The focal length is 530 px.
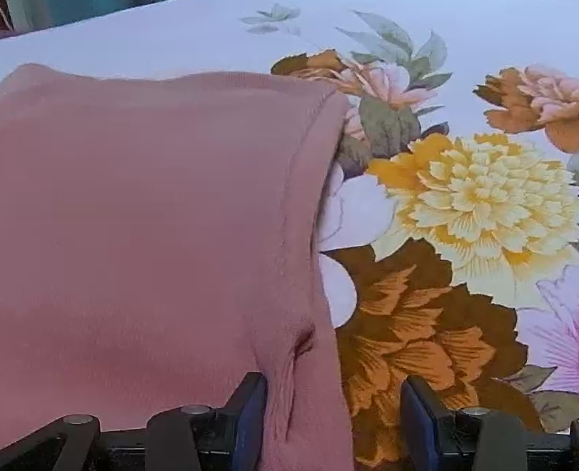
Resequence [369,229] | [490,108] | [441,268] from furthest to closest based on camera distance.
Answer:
[490,108] → [369,229] → [441,268]

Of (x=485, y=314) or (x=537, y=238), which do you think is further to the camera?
(x=537, y=238)

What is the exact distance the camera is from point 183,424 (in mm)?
90

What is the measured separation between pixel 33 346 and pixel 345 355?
0.114 meters

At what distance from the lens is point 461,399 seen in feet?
0.570

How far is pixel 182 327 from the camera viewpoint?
164 mm

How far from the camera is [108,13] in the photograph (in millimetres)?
1269

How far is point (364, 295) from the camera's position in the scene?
0.713 feet

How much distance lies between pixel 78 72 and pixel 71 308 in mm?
323

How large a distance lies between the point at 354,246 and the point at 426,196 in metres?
0.051

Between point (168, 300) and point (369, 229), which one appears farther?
point (369, 229)

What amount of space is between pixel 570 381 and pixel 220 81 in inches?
9.63

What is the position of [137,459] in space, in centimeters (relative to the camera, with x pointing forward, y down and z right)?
(8.4, 3.9, -2.7)

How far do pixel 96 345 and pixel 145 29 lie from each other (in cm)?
40.0

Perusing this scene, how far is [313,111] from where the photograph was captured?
0.283 metres

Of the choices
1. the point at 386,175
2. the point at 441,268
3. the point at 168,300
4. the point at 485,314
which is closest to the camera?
the point at 168,300

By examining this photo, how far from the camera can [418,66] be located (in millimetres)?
366

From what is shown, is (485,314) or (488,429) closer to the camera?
(488,429)

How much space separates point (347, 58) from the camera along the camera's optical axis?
385mm

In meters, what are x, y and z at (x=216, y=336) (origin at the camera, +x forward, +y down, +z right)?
(0.162, 0.031, -0.023)

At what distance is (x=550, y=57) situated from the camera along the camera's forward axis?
1.213ft

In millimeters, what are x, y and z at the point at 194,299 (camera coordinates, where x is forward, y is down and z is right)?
(172, 21, -31)

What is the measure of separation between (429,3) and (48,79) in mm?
345
